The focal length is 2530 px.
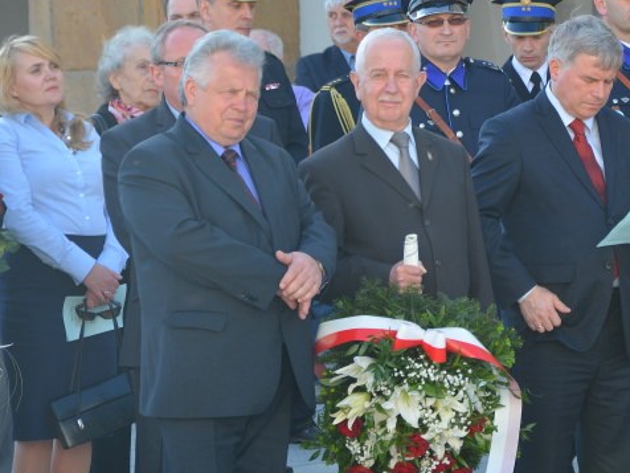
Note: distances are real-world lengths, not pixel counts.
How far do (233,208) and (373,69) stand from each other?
2.70 feet

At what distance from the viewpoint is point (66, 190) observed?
30.6 feet

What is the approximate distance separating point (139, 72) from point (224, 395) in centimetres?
285

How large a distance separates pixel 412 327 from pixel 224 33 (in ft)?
3.53

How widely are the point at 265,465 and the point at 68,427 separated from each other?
4.49ft

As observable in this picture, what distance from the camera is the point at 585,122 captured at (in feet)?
28.1

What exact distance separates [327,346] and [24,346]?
1.86 m

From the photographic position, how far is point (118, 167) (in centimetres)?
846

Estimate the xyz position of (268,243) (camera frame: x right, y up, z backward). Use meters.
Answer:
(-0.14, -0.02, -7.52)

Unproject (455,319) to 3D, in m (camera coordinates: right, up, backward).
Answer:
(0.42, -0.25, -7.48)

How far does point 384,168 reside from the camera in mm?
8020

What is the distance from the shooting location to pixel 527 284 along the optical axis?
26.9ft

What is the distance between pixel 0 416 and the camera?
443 inches

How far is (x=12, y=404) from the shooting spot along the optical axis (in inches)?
360

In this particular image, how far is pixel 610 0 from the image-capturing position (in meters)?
10.3

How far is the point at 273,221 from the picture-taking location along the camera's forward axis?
7.57m

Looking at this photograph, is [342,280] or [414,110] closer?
[342,280]

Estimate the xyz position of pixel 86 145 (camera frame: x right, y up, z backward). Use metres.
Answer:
(-0.86, 0.34, -9.51)

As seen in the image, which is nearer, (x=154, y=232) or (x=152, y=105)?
(x=154, y=232)

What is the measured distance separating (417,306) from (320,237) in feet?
1.17

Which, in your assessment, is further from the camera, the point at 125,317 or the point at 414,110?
the point at 414,110
